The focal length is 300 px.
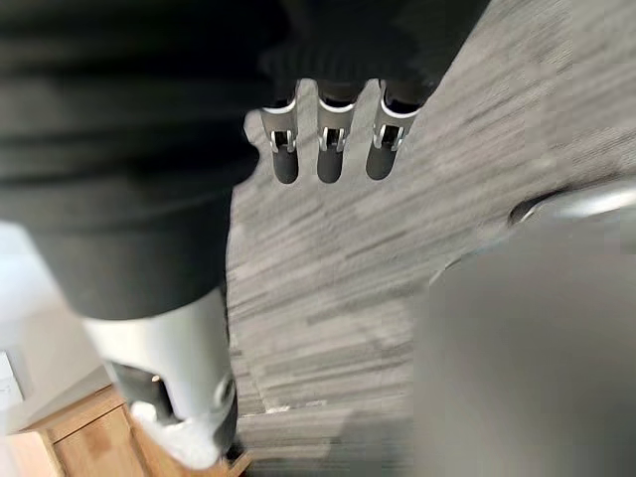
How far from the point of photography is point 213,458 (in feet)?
0.338

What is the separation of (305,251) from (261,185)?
22.8 centimetres

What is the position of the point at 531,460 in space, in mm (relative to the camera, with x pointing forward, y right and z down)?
(128, 96, 91)

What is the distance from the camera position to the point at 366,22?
60 mm

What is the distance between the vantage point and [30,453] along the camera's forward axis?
74.4 centimetres

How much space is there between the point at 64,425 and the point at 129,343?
97.8cm

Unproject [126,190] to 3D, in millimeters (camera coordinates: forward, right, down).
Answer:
(52, -31, -10)

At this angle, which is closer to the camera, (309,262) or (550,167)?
(550,167)

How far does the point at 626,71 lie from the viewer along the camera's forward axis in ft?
1.560

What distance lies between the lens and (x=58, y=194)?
5.0cm

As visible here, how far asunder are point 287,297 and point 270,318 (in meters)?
0.092

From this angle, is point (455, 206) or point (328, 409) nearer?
point (455, 206)

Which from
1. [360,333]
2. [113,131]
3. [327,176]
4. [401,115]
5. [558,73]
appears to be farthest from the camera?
[360,333]

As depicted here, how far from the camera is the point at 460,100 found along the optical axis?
0.589m

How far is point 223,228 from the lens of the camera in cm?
7.2

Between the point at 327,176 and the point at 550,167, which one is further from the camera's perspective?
the point at 550,167

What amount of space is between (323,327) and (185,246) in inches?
30.00

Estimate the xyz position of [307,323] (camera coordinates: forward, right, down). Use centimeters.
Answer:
(81.7, -0.6, 20.0)

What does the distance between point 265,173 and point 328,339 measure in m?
0.482

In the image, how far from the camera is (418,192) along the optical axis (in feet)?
2.090

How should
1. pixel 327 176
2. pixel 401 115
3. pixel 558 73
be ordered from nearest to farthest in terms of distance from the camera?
pixel 401 115, pixel 327 176, pixel 558 73

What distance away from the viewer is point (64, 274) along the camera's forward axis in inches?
2.39

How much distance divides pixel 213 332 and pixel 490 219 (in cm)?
63.4
